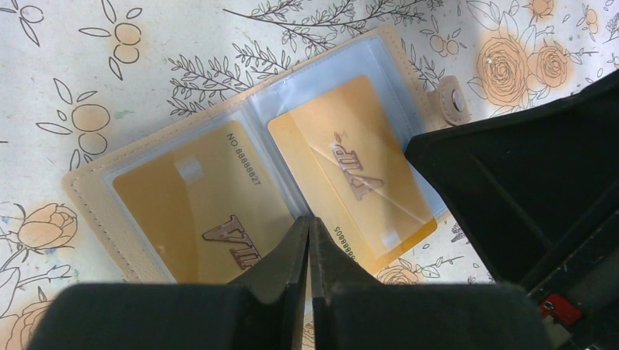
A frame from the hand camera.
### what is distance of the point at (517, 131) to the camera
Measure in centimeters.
Depth: 10.6 cm.

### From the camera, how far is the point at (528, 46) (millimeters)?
202 mm.

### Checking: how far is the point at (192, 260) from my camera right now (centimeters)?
About 13.2 cm from the camera.

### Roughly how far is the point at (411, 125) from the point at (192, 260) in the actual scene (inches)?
Close to 4.8 in.

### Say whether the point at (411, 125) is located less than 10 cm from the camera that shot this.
no

